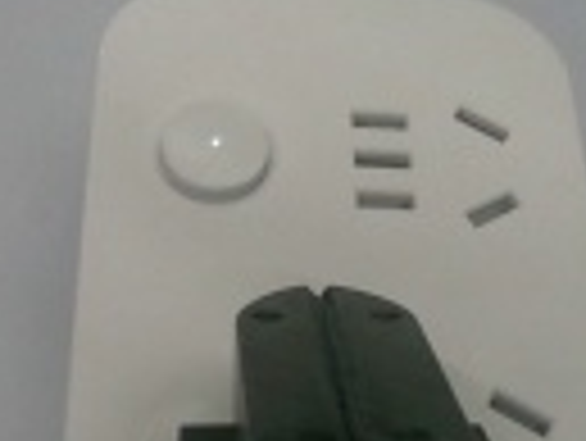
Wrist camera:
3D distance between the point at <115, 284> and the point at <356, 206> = 3 cm.
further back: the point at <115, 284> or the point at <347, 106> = The point at <347, 106>.
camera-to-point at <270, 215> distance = 13 cm.
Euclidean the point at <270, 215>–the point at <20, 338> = 5 cm.
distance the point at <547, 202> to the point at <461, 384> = 3 cm.
